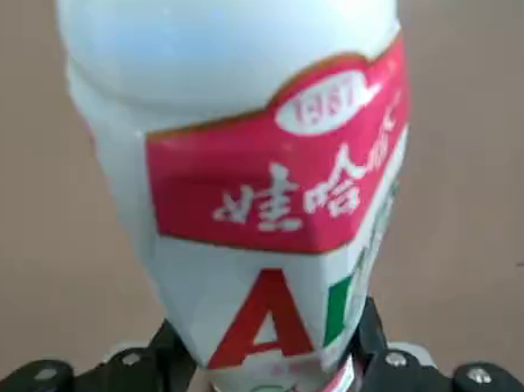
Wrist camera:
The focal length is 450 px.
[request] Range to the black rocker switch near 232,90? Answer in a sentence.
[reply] This image doesn't seem to have a black rocker switch in it.
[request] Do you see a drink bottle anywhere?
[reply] yes
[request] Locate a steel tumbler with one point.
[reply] No steel tumbler in view, so I can't say.
